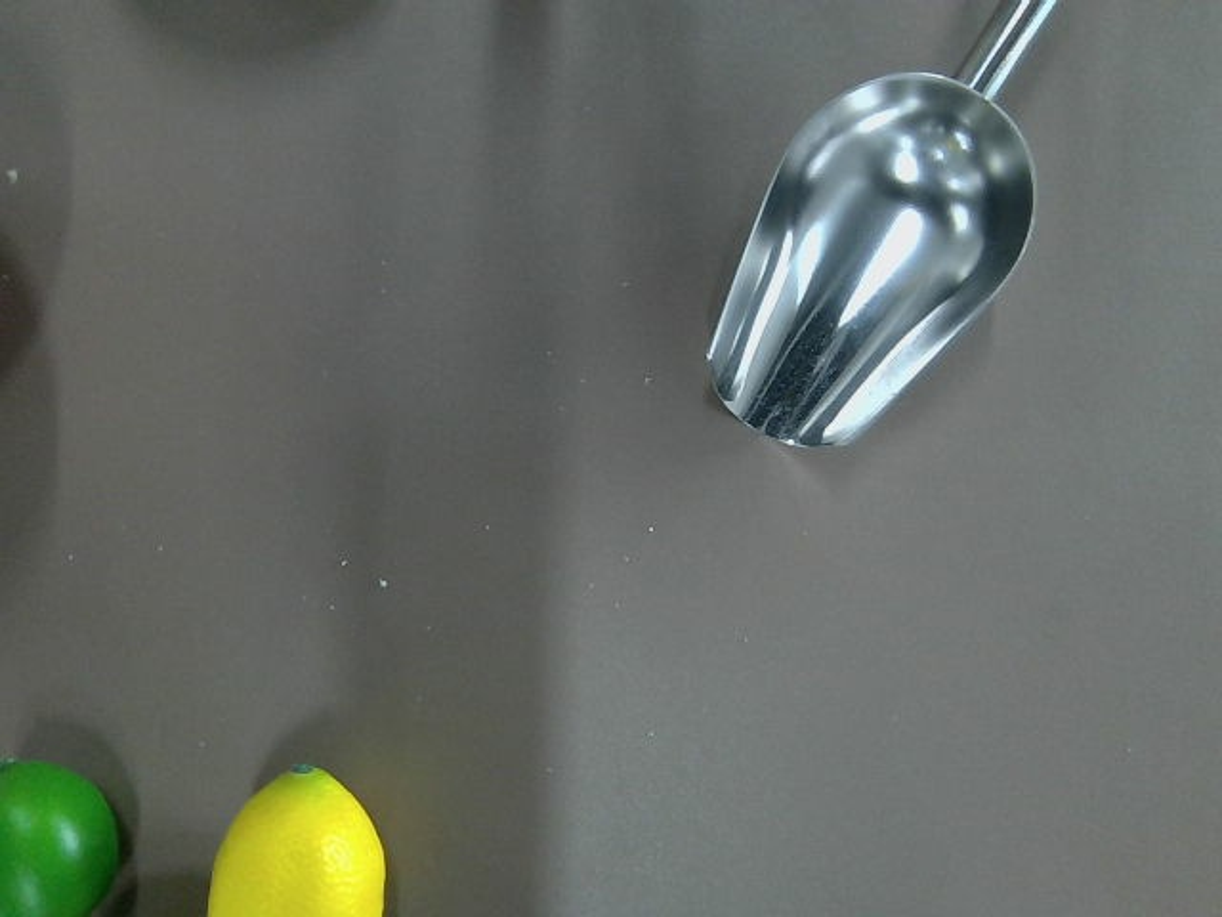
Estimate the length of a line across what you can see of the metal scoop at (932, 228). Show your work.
Physical span ~ 9.8 cm
Opposite edges: (784, 154), (1013, 269)
Span in the image = sqrt((1013 - 784)**2 + (269 - 154)**2) = 256 px
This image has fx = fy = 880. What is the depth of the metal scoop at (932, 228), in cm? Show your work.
Depth = focal length * physical span / span in the image = 880 * 9.8 / 256 = 33.7 cm
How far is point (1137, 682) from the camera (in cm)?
36.9
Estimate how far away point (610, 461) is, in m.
0.381
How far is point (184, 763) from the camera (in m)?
0.390
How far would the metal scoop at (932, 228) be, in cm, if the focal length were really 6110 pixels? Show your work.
Depth = focal length * physical span / span in the image = 6110 * 9.8 / 256 = 233.9 cm
